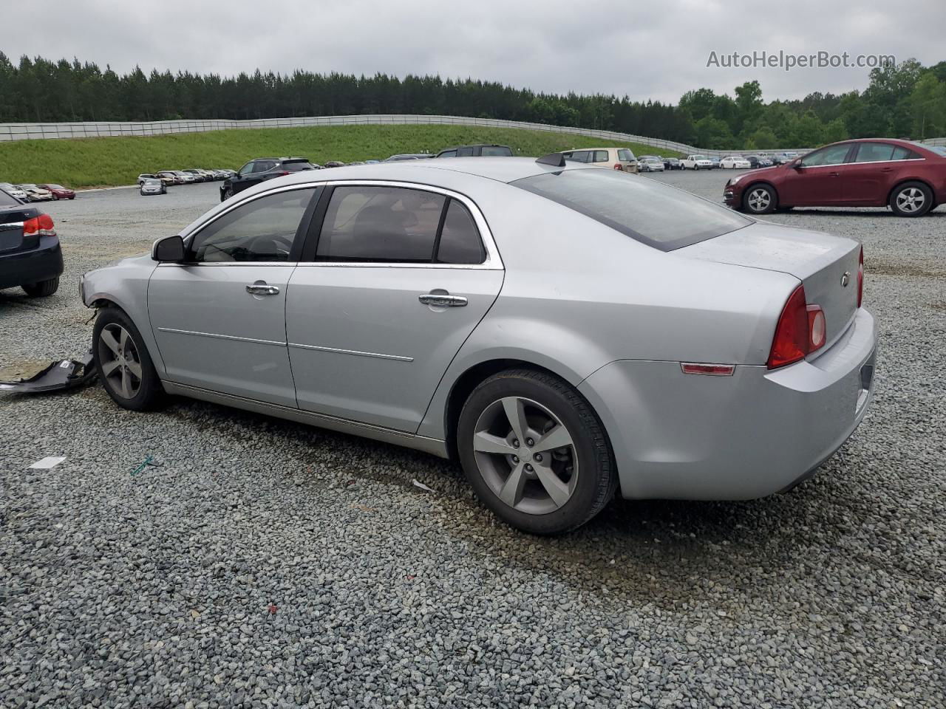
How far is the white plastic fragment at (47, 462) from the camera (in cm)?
400.0
